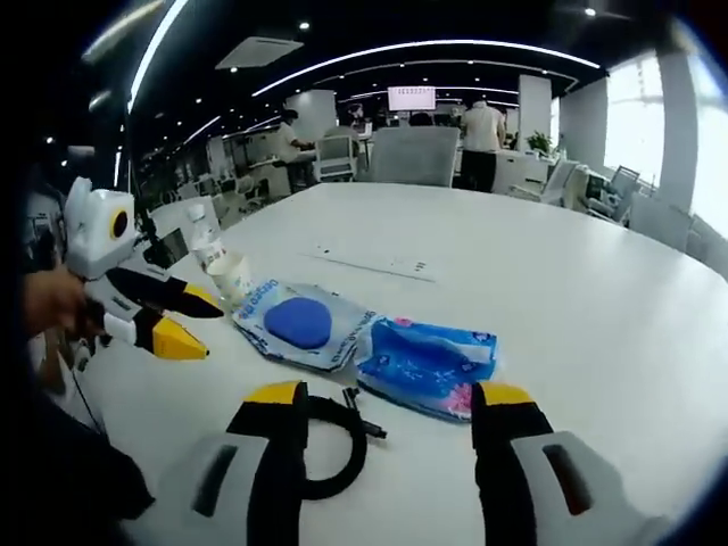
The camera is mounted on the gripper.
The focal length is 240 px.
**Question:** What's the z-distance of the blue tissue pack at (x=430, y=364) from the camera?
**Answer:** 23.3 cm

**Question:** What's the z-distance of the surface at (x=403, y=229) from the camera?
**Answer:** 56.8 cm

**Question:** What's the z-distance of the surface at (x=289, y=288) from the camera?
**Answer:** 36.8 cm

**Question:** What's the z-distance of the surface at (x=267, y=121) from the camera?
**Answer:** 433.6 cm

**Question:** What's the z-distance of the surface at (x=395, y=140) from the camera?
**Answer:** 101.5 cm

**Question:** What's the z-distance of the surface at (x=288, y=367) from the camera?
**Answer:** 26.7 cm

